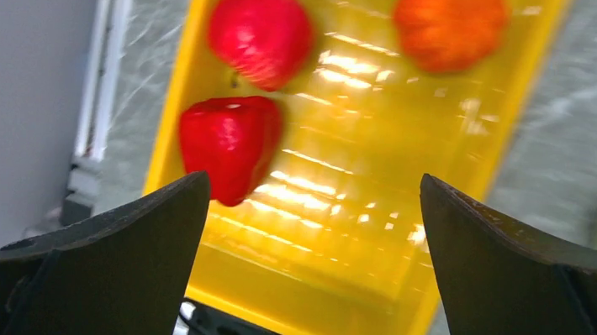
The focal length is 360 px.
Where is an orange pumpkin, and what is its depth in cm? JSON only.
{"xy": [450, 10], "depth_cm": 23.8}
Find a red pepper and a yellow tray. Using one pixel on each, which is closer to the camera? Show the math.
Red pepper: pixel (229, 126), depth ≈ 26.4 cm
Yellow tray: pixel (314, 264), depth ≈ 34.4 cm
Depths: 26.4 < 34.4
Answer: red pepper
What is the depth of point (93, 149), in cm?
38.2
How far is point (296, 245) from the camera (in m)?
0.344
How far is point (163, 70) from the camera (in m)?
0.338
